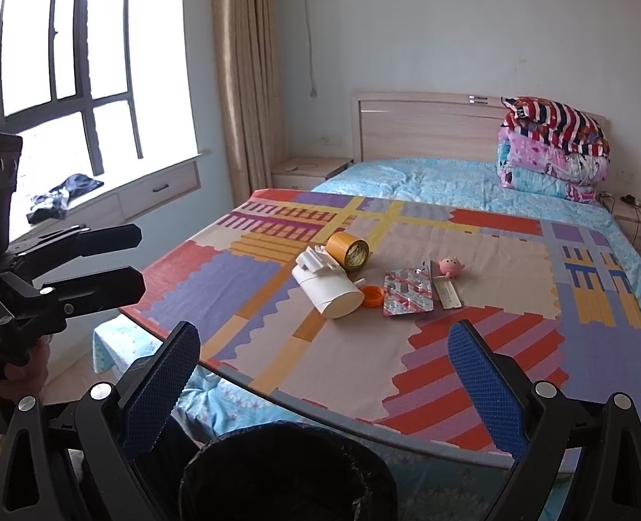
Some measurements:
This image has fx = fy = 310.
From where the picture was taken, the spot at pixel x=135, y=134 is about 1.93 meters away.
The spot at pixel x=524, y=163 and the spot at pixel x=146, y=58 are 2.52 meters apart.
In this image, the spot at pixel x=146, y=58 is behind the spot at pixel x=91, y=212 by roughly 0.42 meters.
